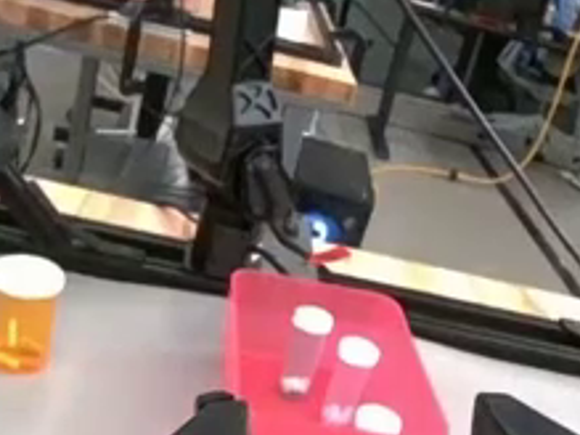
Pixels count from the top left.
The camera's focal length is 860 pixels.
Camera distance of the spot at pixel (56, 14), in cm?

The camera is 160.3 cm from the spot at pixel (56, 14).

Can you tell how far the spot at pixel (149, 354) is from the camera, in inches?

The depth is 24.1 in.

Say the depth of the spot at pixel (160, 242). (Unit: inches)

Estimated at 29.6 in.

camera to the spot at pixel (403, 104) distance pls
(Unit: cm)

Around 468.3 cm.

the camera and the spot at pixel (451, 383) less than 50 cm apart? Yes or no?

no

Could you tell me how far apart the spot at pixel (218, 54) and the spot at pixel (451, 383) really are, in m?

Approximately 0.308 m.

